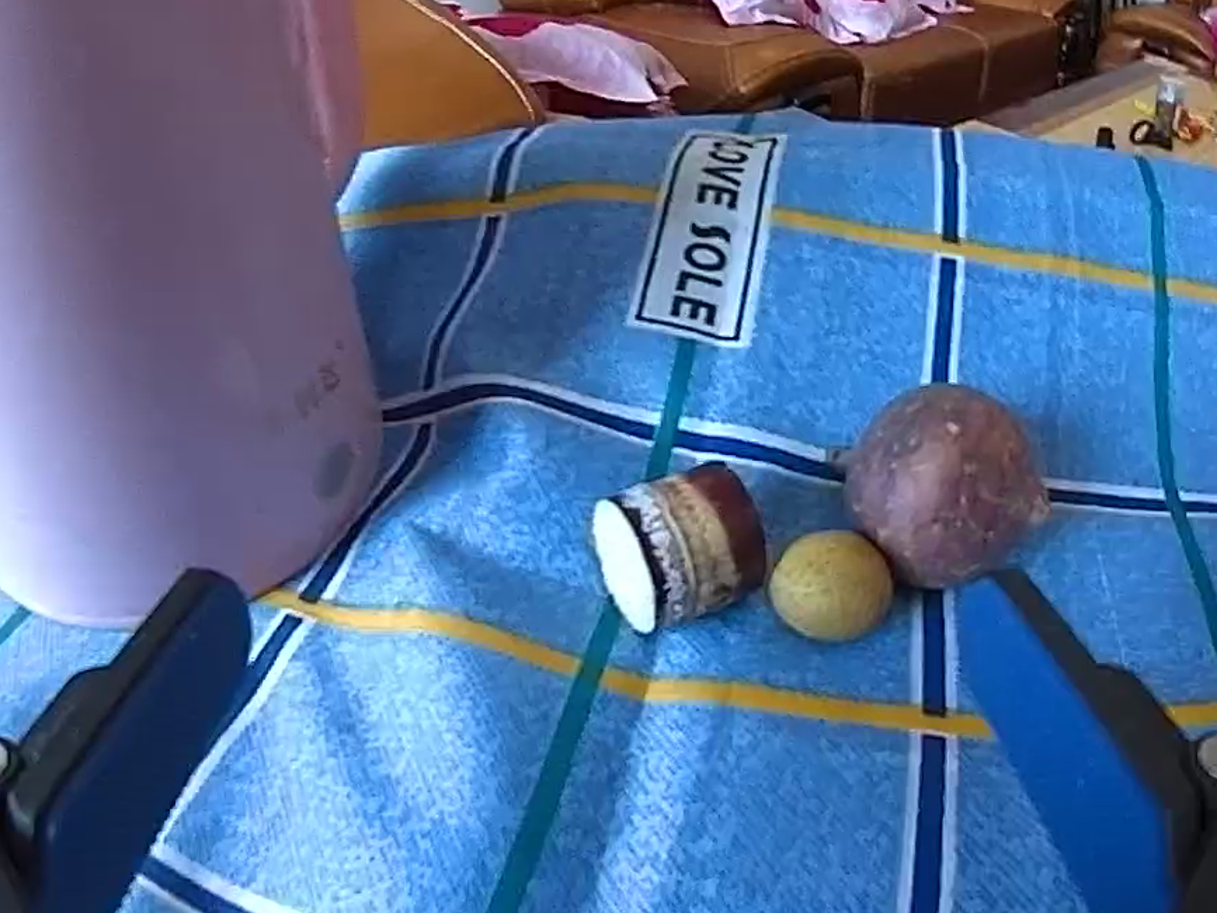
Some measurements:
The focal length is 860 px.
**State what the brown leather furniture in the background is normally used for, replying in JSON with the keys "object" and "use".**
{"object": "brown leather sofa", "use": "sitting or lounging on"}

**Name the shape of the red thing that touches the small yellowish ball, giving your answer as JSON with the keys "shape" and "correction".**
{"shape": "round", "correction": "The thing touching the small yellowish ball is purple, not red."}

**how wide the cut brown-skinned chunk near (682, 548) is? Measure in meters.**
About 0.039 meters.

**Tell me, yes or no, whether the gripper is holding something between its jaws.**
No, the gripper's jaws are open and hold nothing.

